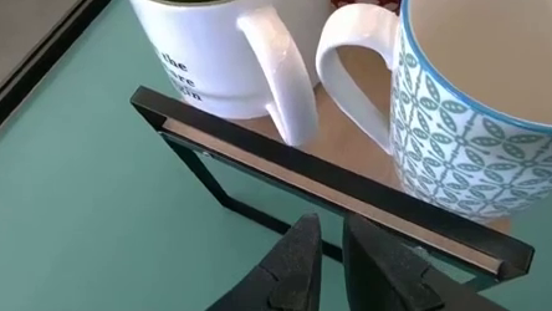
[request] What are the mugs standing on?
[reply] A wooden shelf with a black frame
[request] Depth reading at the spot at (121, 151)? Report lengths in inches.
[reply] 16.5 in
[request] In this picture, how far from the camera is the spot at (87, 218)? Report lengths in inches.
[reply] 15.4 in
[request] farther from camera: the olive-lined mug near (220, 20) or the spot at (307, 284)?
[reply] the olive-lined mug near (220, 20)
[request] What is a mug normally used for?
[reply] Drinking hot drinks
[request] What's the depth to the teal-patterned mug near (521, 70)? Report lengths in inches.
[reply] 6.0 in
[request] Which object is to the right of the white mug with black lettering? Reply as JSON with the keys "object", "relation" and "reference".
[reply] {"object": "mug with a leaf pattern", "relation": "right of", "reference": "white mug with black lettering"}
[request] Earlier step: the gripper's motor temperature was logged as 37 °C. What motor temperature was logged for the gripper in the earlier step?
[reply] 37 °C
